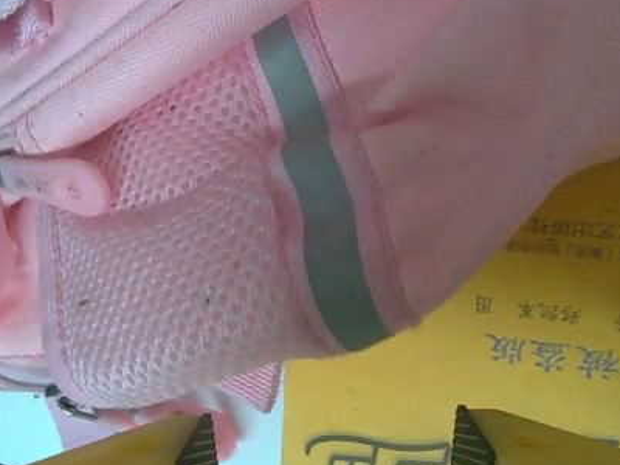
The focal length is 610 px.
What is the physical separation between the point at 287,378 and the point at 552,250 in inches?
2.78

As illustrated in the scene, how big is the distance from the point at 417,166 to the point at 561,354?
0.053m

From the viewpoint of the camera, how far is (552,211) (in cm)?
12.4

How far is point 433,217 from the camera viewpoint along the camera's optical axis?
10.3 cm

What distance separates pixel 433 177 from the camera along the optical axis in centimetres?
10.3

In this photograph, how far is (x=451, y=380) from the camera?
13.5 cm

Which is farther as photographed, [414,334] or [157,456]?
[414,334]

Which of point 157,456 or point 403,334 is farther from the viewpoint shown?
point 403,334

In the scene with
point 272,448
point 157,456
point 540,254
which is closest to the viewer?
point 157,456

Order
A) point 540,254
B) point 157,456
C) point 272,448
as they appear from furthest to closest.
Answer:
point 272,448
point 540,254
point 157,456

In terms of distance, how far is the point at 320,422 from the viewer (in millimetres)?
150

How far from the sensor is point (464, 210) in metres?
0.103

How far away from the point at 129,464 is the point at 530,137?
7.8cm

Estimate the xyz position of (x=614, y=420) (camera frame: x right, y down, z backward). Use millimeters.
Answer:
(60, 37, -120)

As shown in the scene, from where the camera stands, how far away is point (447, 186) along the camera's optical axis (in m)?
0.103

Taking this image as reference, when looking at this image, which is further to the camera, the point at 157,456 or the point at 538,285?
the point at 538,285

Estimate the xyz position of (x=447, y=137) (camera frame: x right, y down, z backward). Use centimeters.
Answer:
(2.3, -1.6, -10.3)

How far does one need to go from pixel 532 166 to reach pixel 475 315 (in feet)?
0.138

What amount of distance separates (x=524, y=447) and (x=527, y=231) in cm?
6.0

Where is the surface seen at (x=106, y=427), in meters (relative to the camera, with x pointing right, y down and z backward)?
(-0.059, 0.056, -0.179)

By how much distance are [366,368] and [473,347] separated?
2.6cm

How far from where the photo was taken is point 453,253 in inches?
4.08

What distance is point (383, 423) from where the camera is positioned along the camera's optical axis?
0.143m
